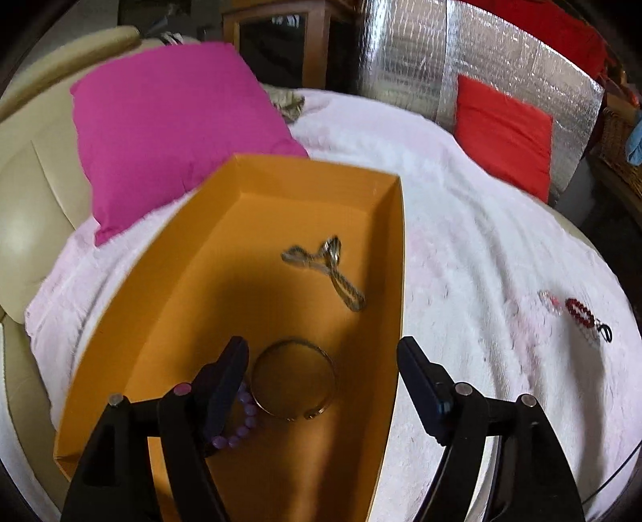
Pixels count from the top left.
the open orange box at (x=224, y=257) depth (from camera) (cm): 23.2
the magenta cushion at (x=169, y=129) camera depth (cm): 25.8
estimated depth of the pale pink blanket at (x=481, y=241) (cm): 28.3
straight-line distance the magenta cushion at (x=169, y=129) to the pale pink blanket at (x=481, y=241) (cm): 46.9
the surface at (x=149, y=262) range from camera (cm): 16.7
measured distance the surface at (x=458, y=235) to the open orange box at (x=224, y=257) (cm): 28.6
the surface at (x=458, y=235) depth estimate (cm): 28.8
